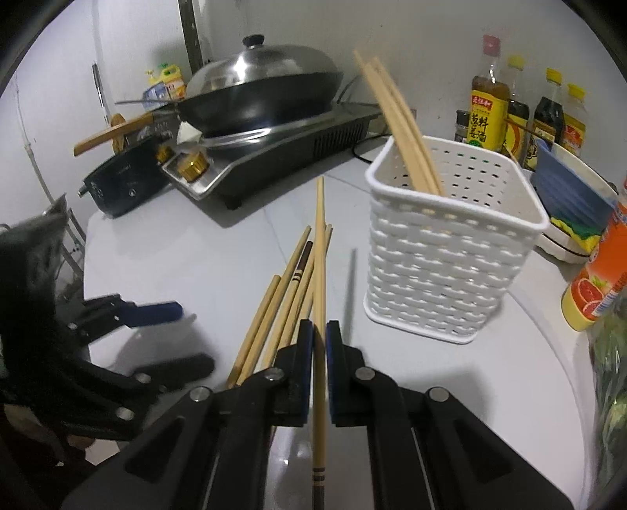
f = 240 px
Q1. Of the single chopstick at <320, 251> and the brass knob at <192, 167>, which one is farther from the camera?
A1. The brass knob lies farther out.

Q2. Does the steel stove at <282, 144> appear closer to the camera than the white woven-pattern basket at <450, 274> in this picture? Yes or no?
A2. No.

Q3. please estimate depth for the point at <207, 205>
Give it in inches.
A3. It's about 14.1 inches away.

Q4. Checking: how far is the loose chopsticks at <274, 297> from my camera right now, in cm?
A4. 20.8 centimeters, roughly.

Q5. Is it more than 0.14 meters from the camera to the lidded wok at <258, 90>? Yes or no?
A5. Yes.

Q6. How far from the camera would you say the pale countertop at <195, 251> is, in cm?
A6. It's about 27.8 centimeters away.

